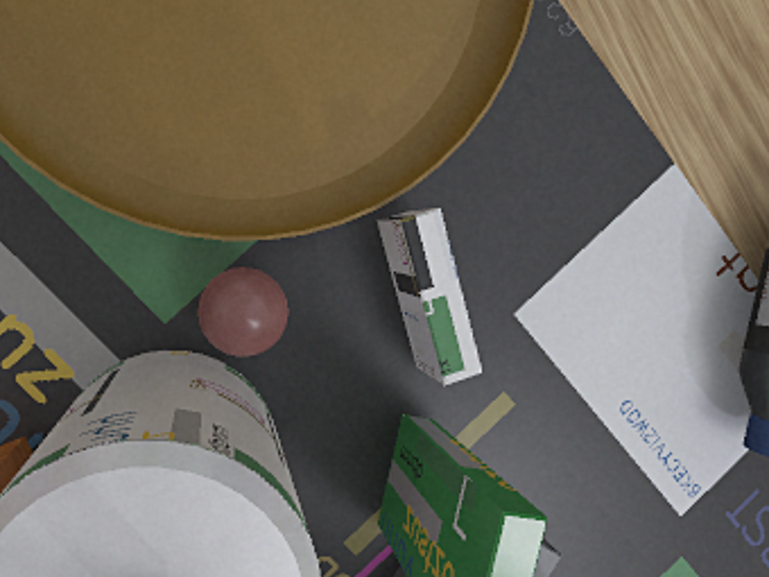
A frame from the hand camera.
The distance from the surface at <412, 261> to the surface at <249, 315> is 54 millimeters.
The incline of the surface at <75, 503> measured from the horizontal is 0°.
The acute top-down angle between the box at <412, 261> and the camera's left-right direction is 74°.
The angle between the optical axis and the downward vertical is 15°.
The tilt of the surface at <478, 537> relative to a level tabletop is 90°.
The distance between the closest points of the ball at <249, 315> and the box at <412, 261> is 40 millimeters.
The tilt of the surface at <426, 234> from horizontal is 0°.
